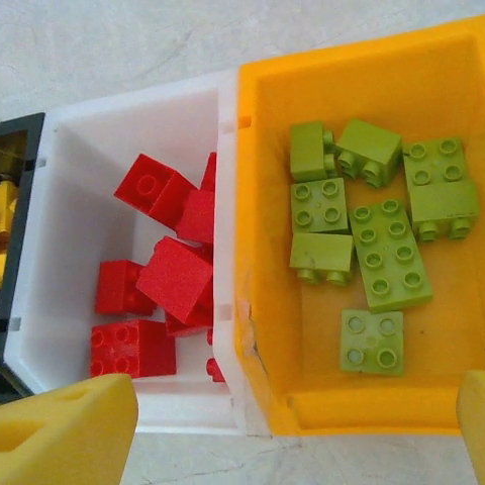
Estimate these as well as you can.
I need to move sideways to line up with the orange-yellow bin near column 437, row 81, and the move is 7.0 centimeters right.
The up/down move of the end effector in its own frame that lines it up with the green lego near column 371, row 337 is 5.9 centimeters down.
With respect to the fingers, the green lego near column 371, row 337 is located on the right.
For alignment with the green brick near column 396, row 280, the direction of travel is right.
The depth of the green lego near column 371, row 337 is 20.1 centimeters.
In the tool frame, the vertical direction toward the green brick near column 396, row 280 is down.
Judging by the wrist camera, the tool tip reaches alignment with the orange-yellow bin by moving up.
